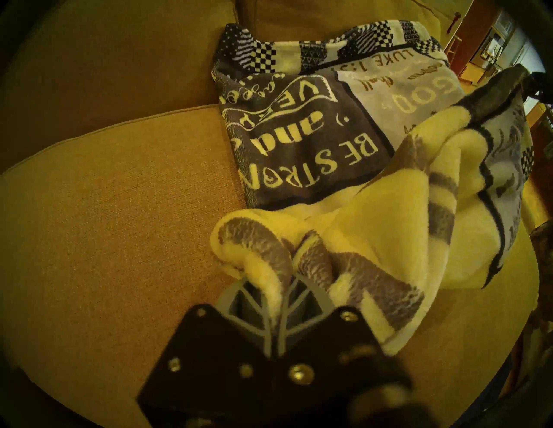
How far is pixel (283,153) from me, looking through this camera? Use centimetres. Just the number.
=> 27.1
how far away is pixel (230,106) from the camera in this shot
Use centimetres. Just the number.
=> 30.5
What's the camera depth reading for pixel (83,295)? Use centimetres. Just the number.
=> 17.4
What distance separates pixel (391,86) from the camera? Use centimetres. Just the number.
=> 34.0
